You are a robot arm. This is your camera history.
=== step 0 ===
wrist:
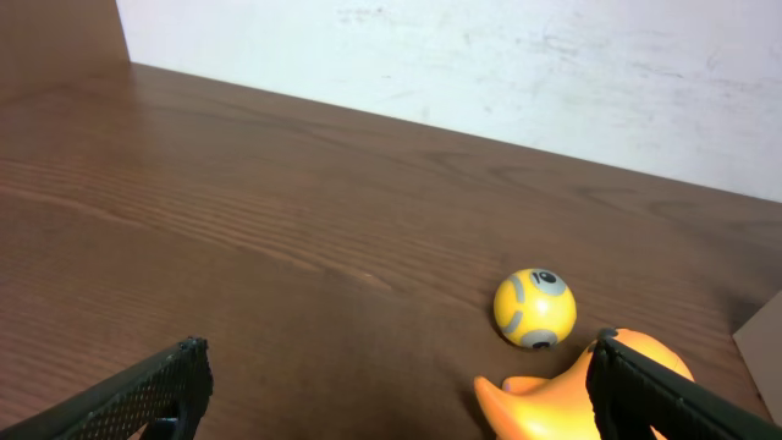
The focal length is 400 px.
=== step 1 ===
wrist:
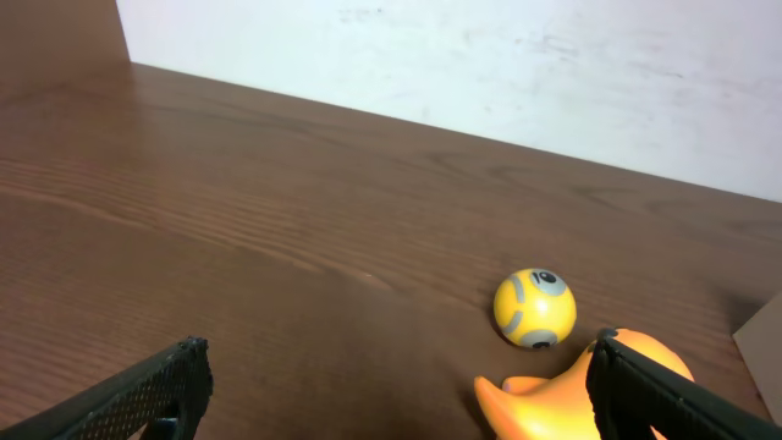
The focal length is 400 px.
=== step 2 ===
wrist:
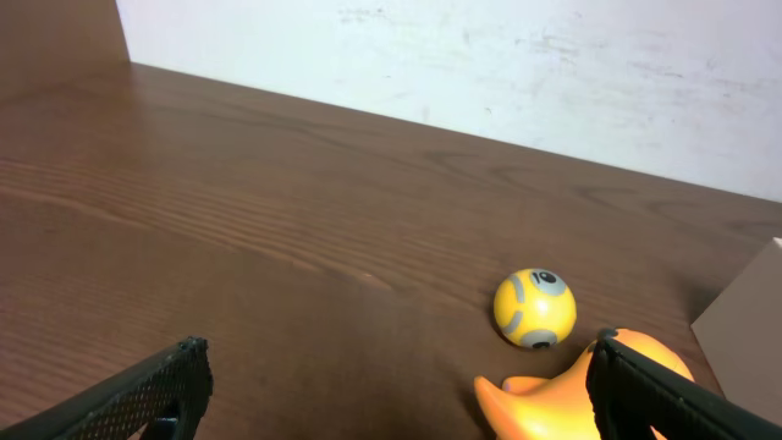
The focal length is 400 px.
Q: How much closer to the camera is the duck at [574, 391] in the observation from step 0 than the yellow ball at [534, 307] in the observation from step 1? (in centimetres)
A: 6.0cm
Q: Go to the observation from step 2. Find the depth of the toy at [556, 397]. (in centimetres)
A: 21.0cm
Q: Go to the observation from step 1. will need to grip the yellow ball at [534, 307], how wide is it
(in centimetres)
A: 5.6cm
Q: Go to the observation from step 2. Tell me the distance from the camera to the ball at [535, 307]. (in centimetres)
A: 27.2cm
